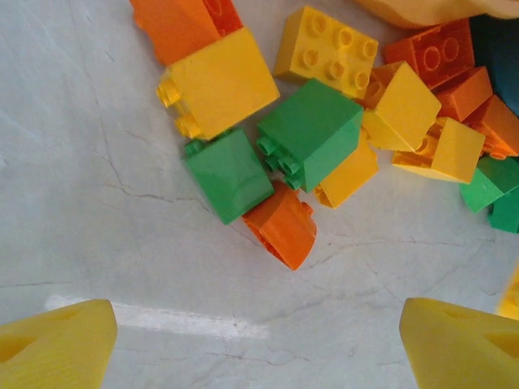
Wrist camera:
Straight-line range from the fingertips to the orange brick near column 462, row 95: 17.6 cm.
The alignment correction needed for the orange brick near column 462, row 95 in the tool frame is 11.9 cm right and 4.5 cm up.
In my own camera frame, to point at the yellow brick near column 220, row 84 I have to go up.
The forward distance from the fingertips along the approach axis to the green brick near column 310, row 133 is 7.1 cm.
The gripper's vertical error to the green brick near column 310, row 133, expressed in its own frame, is 3.5 cm up.
